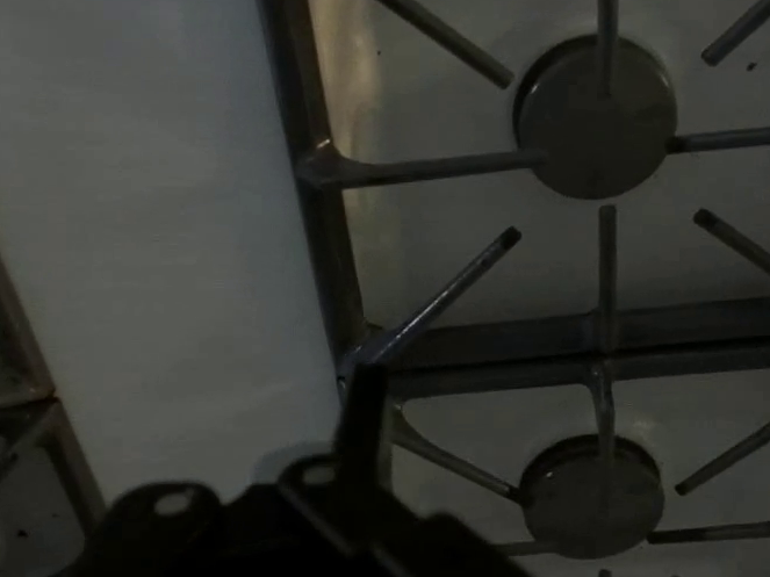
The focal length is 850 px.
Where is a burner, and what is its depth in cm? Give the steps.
Location: (590, 523)
Opposite edges: (524, 509), (660, 482)
Size in the image = √((660 − 524)² + (509 − 482)²) = 139 px
Actual size ≈ 7.6 cm
Distance from the camera = focal length × actual size / size in the image = 850 × 7.6 / 139 = 46.5 cm
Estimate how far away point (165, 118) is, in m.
0.361
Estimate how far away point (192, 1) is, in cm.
33.7
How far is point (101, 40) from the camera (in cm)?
34.4
